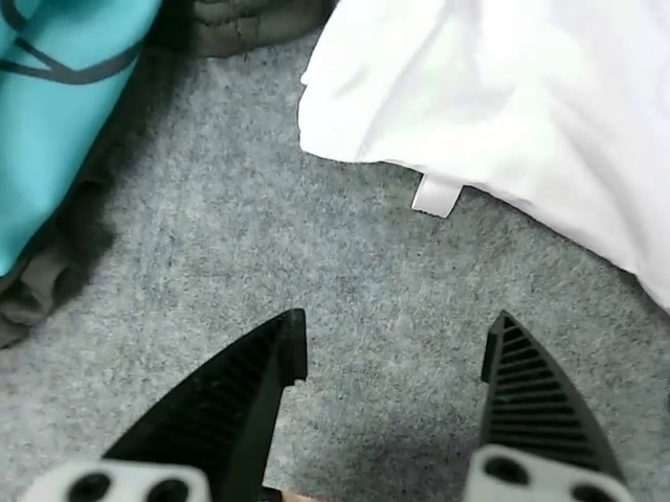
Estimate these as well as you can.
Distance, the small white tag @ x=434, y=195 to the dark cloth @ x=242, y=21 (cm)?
8.9
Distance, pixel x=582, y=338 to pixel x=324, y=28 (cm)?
15.7
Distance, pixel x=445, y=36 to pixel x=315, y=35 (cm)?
4.4
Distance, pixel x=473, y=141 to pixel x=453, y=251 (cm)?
4.3
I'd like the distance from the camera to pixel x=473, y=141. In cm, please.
16.9
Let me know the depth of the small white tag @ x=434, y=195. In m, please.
0.179
